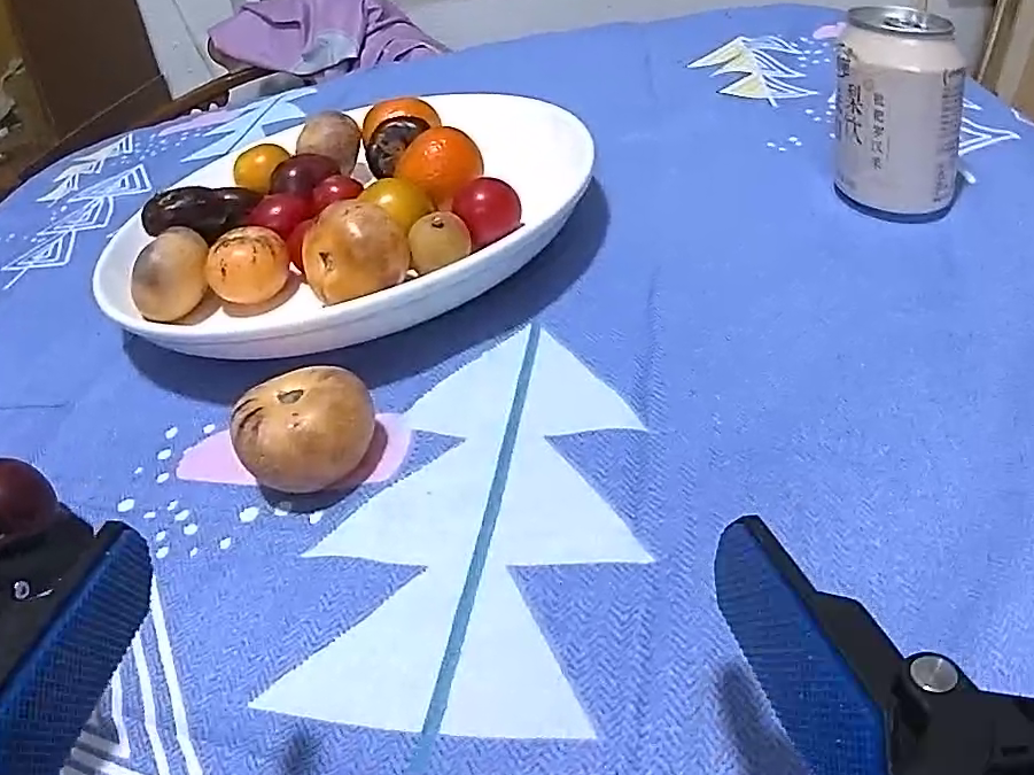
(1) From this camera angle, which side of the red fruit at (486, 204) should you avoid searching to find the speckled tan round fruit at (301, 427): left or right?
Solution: Right.
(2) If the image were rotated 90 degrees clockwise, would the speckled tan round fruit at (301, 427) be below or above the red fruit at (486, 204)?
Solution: Above.
